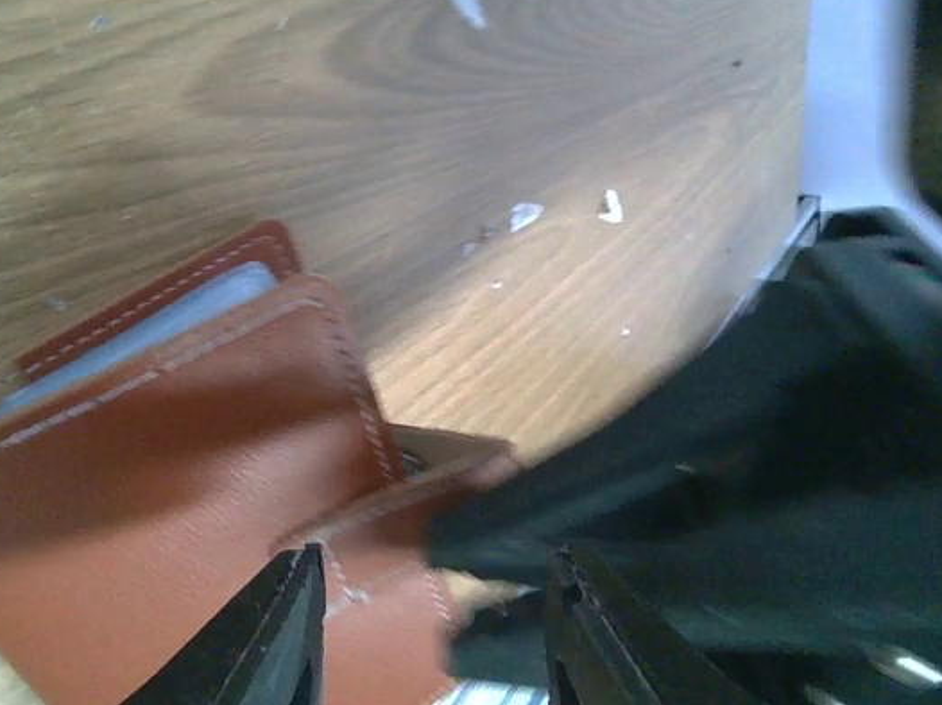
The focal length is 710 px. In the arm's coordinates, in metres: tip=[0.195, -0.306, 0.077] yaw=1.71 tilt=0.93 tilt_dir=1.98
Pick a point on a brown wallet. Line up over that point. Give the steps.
Brown wallet: at (86, 507)
Going straight down, the gripper lands at: (272, 522)
Error right in the picture ≈ -0.023 m
Error up in the picture ≈ 0.008 m
Picture right, in the arm's axes = (cos(yaw), sin(yaw)) = (cos(1.71), sin(1.71)) = (-0.139, 0.990)
Picture up, in the arm's axes = (-sin(yaw), cos(yaw)) = (-0.990, -0.139)
Move = error right × picture right + error up × picture up = -0.023 × (-0.139, 0.990) + 0.008 × (-0.990, -0.139) = (-0.005, -0.024) m
Target = tip + move = (0.195, -0.306) + (-0.005, -0.024) = (0.190, -0.330) m
Distance to move = √((-0.005)² + (-0.024)²) = 0.025 m
Lined up before the move (within 0.02 m)? 0.025 ≥ 0.02, so no
